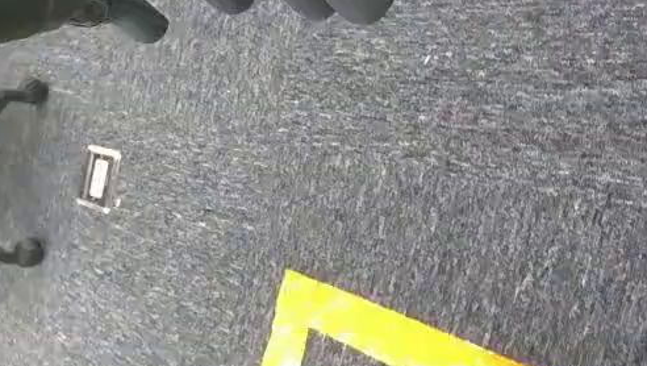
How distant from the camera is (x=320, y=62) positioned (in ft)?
2.200

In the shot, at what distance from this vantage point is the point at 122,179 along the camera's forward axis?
872 millimetres

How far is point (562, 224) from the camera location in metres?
0.506

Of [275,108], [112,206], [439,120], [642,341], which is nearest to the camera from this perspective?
[642,341]

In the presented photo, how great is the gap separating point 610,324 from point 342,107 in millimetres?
333

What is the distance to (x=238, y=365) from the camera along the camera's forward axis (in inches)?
27.20

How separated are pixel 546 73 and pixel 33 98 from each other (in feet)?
3.107

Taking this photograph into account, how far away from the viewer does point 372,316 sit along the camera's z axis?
59.5 cm

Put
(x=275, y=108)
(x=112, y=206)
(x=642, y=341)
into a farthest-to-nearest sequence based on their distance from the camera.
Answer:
1. (x=112, y=206)
2. (x=275, y=108)
3. (x=642, y=341)

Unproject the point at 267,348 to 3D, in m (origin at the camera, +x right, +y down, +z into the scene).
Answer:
(-0.068, 0.199, 0.667)

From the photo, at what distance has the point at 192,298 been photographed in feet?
2.458

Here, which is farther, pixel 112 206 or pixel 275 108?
pixel 112 206

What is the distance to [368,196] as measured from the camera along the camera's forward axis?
2.011 feet

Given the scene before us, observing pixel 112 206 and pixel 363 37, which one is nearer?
pixel 363 37

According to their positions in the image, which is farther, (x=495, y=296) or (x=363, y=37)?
(x=363, y=37)

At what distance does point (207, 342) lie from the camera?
0.725 meters

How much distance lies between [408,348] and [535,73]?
0.930 ft

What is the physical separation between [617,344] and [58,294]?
858mm

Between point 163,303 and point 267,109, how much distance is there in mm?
317

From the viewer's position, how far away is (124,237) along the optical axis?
0.853m

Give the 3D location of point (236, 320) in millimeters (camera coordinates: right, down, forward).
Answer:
(-112, 175, 700)

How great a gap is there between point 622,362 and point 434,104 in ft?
0.910

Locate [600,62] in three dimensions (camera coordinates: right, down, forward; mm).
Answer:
(228, -100, 507)
